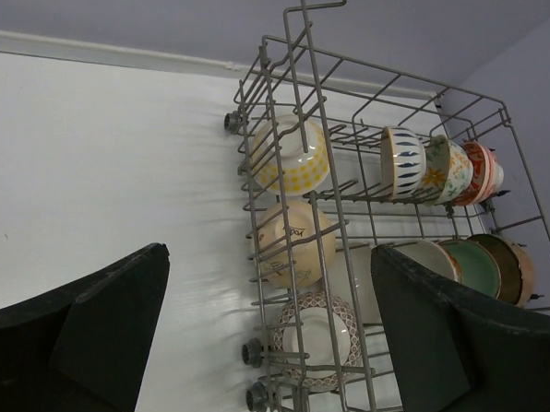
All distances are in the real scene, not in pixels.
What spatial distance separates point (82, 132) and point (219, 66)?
24.3cm

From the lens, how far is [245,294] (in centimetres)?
48.0

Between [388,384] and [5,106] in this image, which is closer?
[5,106]

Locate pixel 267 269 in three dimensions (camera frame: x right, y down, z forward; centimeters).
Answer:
(-0.9, 7.8, 44.0)

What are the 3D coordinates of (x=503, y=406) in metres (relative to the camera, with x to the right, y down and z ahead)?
(0.041, 0.036, 0.062)

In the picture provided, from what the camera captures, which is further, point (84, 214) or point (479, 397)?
point (84, 214)

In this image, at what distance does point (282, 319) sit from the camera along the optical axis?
421 mm

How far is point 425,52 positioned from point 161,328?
0.661m

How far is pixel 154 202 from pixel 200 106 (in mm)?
172

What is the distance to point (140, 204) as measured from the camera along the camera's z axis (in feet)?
1.529

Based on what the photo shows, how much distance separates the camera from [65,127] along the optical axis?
0.461 meters

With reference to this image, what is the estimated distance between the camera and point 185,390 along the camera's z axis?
0.411 m

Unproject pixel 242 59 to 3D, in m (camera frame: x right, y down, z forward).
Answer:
(-0.055, -0.248, 0.612)

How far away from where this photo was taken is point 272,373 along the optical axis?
44.1 centimetres

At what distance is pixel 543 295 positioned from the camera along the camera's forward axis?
0.697 meters

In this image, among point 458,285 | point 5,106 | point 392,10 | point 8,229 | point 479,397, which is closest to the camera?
point 479,397

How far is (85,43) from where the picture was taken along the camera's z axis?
1.668ft

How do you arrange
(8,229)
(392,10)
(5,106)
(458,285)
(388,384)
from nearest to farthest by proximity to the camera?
(458,285) < (8,229) < (5,106) < (388,384) < (392,10)

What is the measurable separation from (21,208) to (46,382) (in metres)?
0.413

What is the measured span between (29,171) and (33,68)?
0.480 ft

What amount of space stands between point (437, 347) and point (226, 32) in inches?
22.27

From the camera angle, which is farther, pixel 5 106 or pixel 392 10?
pixel 392 10

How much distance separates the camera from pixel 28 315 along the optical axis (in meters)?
0.076
